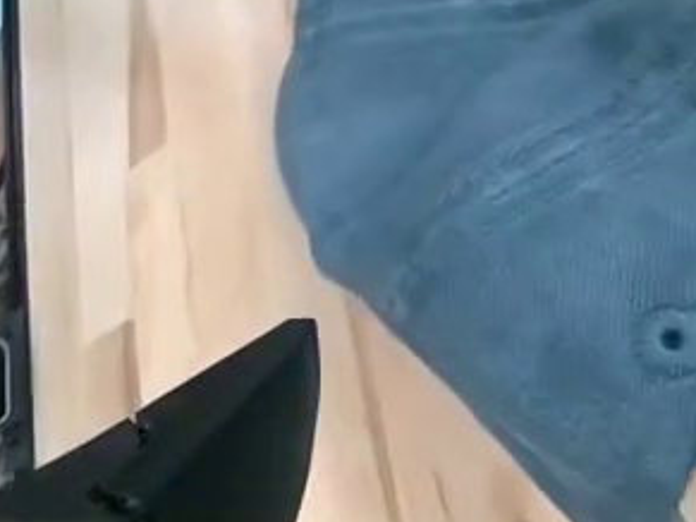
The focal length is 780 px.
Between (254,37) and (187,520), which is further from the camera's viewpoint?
(254,37)

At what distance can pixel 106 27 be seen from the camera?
41.4cm

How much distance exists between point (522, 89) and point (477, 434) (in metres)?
0.128

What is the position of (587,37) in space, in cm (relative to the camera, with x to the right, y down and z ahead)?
(3.9, -3.6, 12.0)

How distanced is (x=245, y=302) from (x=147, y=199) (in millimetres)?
89

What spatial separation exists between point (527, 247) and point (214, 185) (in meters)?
0.235

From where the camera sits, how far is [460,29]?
0.139 m

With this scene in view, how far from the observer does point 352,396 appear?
260 mm

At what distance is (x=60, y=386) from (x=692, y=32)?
1.173ft

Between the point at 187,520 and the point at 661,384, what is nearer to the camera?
the point at 187,520

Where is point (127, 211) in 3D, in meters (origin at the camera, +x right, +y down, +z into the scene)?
(-0.100, -0.023, 0.375)

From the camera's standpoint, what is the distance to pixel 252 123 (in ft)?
1.040

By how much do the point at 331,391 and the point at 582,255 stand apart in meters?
0.170

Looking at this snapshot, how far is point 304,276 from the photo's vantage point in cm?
28.4

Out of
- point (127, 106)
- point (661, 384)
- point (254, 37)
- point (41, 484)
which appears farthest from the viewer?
point (127, 106)

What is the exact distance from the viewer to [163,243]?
1.149ft

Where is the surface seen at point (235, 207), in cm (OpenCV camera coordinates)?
(-4.4, -2.2, 31.8)

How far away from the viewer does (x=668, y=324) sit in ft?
0.336

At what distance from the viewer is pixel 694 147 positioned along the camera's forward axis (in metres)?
0.106

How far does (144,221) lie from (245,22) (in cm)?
10.1

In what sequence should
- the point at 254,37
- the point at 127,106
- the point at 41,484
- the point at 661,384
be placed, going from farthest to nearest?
the point at 127,106, the point at 254,37, the point at 661,384, the point at 41,484

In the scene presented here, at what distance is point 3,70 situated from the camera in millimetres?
500

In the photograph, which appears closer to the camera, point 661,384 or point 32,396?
point 661,384
